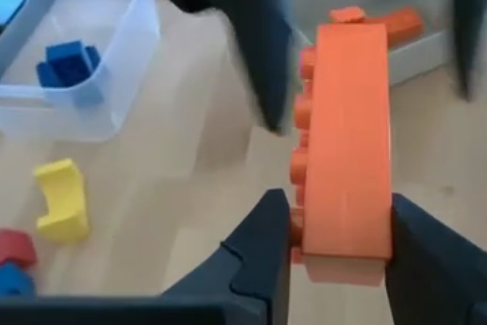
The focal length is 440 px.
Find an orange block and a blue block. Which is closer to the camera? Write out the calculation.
Orange block: pixel (341, 114), depth: about 11.2 cm
Blue block: pixel (8, 281), depth: about 32.0 cm
Compare the depths: 11.2 < 32.0
Closer: orange block
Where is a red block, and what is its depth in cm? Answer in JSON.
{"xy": [8, 247], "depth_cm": 34.8}
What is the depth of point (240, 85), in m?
0.492
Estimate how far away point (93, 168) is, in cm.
42.2
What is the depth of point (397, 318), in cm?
8.9
